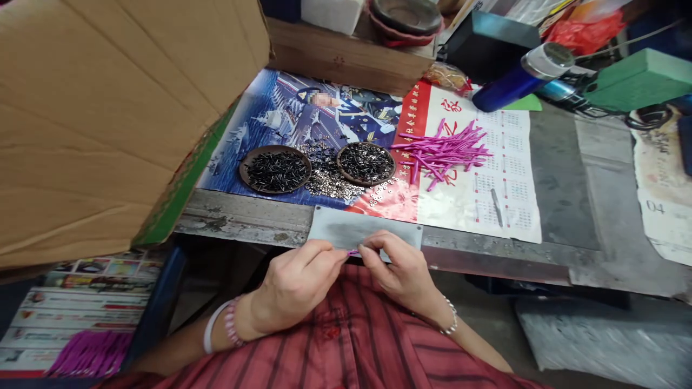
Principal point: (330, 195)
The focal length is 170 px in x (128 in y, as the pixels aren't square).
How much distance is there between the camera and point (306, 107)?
1.155 ft

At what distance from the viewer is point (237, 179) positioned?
0.953 ft

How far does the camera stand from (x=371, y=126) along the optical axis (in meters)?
0.364

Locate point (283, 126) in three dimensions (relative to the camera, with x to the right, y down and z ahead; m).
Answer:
(-0.091, -0.177, 0.331)

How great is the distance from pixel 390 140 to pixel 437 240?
10.93 inches

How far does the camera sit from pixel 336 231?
286 mm

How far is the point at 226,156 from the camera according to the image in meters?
0.300

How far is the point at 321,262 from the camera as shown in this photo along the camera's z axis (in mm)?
166

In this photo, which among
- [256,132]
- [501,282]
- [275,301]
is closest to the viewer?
[275,301]

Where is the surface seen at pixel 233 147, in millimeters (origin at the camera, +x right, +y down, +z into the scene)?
(-174, -113, 306)

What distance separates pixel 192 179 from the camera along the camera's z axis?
0.864 ft

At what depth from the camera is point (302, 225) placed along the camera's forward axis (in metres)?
0.289

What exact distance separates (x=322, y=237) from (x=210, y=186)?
0.216 m

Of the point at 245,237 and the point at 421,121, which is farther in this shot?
the point at 421,121

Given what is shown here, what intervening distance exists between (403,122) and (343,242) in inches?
14.23

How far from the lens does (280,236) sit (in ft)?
0.919

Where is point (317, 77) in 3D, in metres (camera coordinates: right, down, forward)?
(-0.029, -0.339, 0.372)

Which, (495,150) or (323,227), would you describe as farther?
(495,150)

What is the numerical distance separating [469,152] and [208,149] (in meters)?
0.499

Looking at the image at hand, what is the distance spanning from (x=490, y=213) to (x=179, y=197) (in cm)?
56.1

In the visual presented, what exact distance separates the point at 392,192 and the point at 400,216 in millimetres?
60

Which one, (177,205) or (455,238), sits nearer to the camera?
(177,205)

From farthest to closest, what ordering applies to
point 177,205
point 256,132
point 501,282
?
point 501,282
point 256,132
point 177,205
